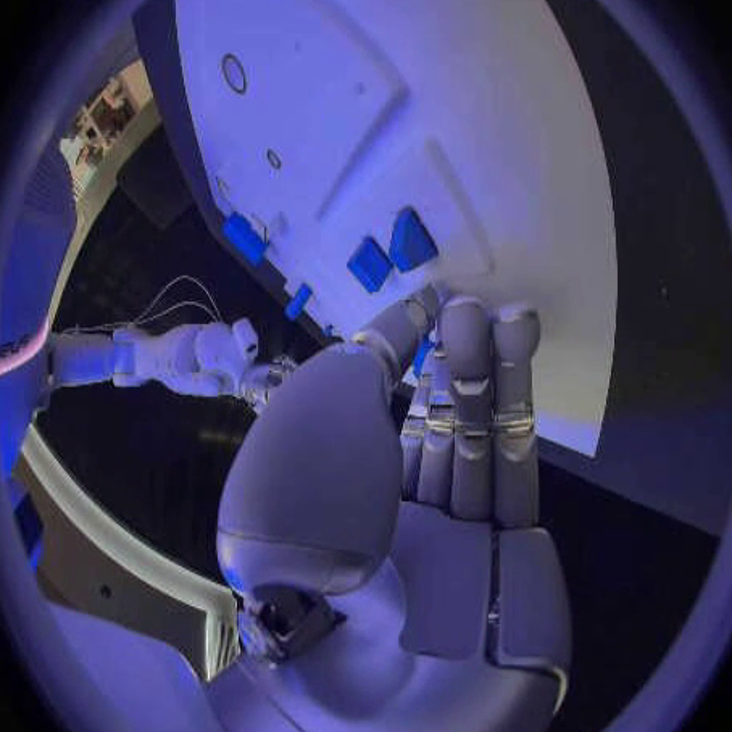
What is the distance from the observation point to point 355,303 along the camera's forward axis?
22.2 centimetres

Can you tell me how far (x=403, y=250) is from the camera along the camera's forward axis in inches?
3.38

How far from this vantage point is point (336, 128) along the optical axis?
0.237 feet

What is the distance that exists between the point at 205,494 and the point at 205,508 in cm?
10.6

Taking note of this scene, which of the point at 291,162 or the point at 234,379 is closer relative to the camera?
the point at 291,162

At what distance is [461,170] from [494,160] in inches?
0.51

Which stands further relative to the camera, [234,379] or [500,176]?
[234,379]

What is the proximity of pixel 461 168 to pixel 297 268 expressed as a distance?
0.234m

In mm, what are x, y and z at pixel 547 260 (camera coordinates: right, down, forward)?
(70, -34, 63)

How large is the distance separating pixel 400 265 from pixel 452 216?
1.09 inches

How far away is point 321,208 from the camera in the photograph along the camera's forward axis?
0.129 metres

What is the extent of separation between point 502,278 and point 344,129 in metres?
0.087

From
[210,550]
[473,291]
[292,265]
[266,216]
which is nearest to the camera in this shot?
[473,291]

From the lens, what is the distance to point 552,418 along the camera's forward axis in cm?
13.5

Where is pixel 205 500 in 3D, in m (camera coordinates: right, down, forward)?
(-1.084, 0.712, 1.128)

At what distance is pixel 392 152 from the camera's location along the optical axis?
73 millimetres

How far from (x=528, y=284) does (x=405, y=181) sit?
2.53 inches

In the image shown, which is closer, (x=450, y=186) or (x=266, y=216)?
(x=450, y=186)

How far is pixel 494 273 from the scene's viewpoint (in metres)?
0.088

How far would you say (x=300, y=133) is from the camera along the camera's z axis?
8.3 centimetres

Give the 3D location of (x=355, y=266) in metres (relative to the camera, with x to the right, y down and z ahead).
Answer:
(-0.006, -0.045, 0.119)

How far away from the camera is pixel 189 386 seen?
330 millimetres

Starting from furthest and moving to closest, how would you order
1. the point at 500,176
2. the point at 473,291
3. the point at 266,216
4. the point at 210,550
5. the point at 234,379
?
the point at 210,550, the point at 234,379, the point at 266,216, the point at 473,291, the point at 500,176
